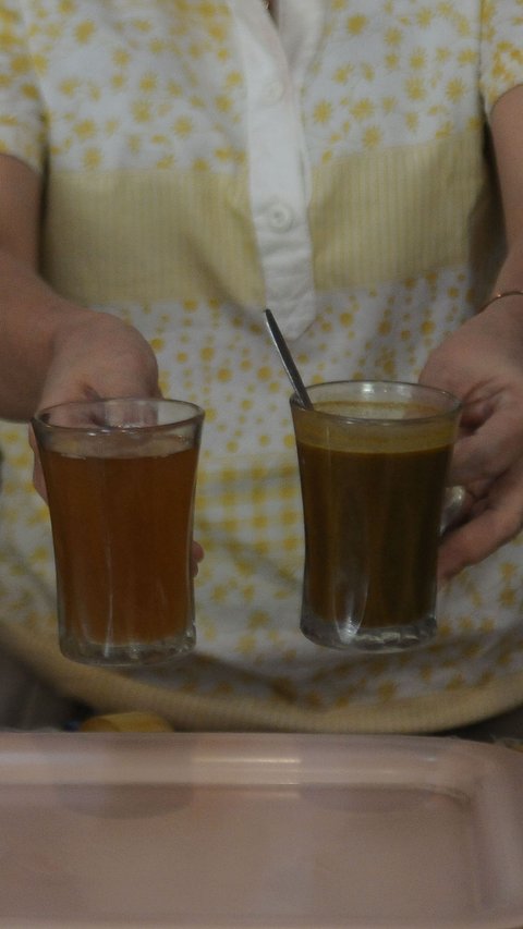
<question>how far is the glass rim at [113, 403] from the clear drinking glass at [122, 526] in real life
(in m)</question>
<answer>About 0.060 meters.</answer>
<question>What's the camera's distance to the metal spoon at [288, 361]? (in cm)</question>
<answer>About 82.2 centimeters.</answer>
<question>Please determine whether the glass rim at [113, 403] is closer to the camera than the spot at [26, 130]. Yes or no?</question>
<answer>Yes.</answer>
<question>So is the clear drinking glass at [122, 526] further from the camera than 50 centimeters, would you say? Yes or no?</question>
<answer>Yes.</answer>
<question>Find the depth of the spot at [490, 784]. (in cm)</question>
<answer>About 81.1 centimeters.</answer>
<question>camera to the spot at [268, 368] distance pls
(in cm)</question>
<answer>About 104.1 centimeters.</answer>
